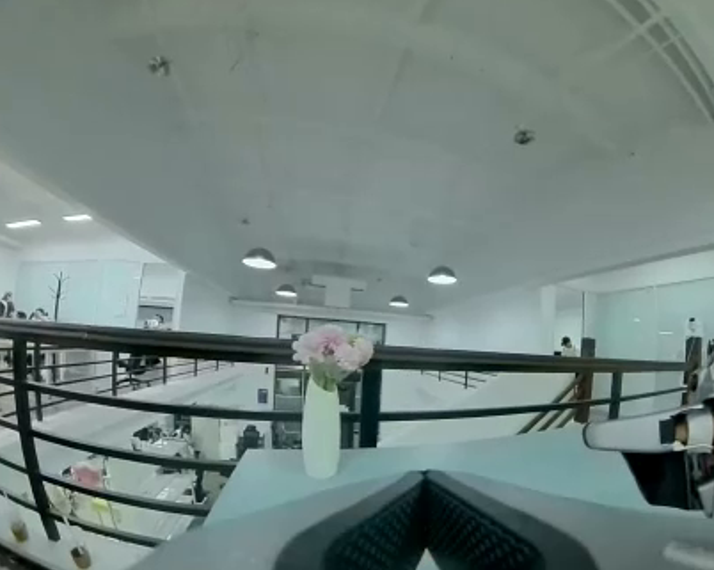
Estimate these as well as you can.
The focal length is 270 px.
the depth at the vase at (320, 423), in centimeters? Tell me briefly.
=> Along the camera's viewing axis, the vase at (320, 423) is 47.0 centimeters out.
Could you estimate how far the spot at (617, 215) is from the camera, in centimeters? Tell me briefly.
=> Looking through the camera, the spot at (617, 215) is about 246.6 centimeters away.
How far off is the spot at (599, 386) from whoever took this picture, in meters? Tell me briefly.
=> Relative to the camera, the spot at (599, 386) sits at a depth of 3.035 meters.
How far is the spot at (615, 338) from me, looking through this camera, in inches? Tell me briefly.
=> Looking through the camera, the spot at (615, 338) is about 133.8 inches away.
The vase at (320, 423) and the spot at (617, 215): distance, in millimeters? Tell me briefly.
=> A string stretched from the vase at (320, 423) to the spot at (617, 215) would measure 4043 millimeters.
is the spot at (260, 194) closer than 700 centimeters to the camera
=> yes
